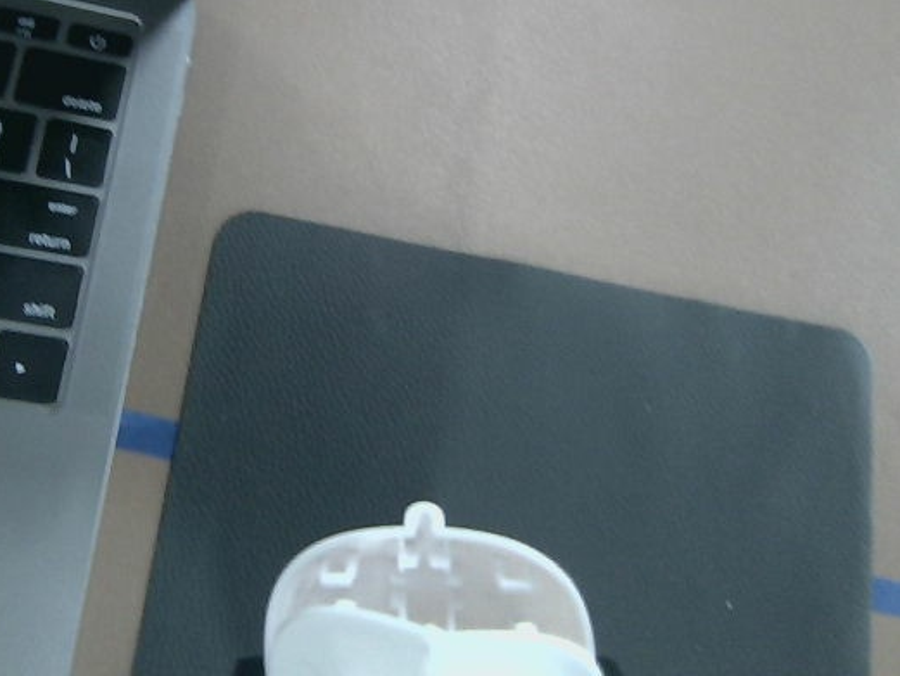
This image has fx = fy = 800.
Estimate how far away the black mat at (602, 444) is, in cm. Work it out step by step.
Real size ≈ 20.8 cm
Edges: (175, 444), (871, 444)
Size in pixels = 871 - 175 = 696 px
Distance from the camera = focal length · real size / size in pixels = 800 · 20.8 / 696 = 23.9 cm
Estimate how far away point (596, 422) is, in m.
0.231
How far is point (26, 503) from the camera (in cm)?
19.6
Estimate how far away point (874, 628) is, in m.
0.235
